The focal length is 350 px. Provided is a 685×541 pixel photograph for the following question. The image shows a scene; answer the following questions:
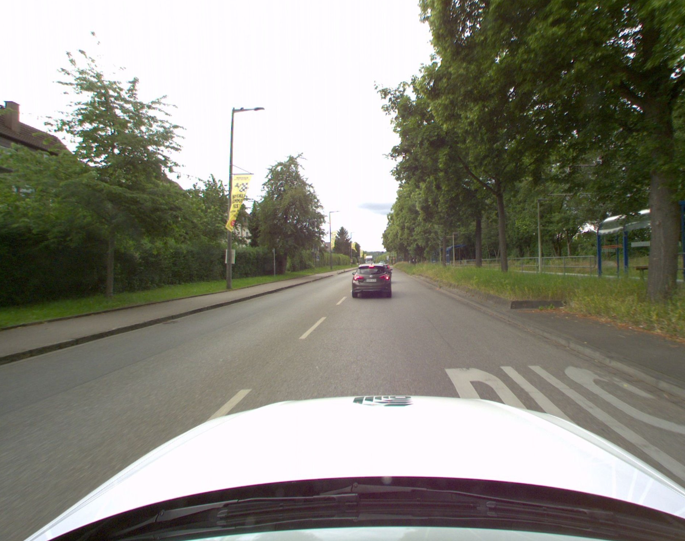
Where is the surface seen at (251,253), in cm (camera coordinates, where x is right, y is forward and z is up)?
(-823, 3385, 157)

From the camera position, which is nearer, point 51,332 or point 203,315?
point 51,332

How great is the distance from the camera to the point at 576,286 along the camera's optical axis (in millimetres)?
9849

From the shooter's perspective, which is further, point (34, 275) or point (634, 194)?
point (34, 275)

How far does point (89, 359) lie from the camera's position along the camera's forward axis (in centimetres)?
687

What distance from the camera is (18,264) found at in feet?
44.4

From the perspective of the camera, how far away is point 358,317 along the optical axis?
10.3 meters

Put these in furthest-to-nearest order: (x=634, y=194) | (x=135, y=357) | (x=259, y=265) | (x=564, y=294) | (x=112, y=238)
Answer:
(x=259, y=265) → (x=112, y=238) → (x=564, y=294) → (x=634, y=194) → (x=135, y=357)

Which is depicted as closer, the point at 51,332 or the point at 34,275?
the point at 51,332

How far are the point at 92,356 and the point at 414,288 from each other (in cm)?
1674

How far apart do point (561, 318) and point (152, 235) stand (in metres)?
14.6

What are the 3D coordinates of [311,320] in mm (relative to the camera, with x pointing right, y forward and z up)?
(-812, 10115, -1385)

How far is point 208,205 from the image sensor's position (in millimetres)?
31804

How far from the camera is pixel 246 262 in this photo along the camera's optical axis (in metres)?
33.9

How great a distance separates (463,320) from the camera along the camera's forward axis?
29.6 ft

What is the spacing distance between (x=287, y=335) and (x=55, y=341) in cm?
477

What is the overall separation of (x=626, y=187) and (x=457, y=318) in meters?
5.48

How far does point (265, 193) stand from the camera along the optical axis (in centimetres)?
3981

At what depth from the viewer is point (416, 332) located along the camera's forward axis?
7.73 m

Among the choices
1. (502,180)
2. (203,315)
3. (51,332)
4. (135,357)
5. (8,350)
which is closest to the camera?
(135,357)

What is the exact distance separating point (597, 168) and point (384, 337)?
7.61 meters

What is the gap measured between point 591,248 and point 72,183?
129ft

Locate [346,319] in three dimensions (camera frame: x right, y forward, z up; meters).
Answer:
(0.17, 10.07, -1.35)
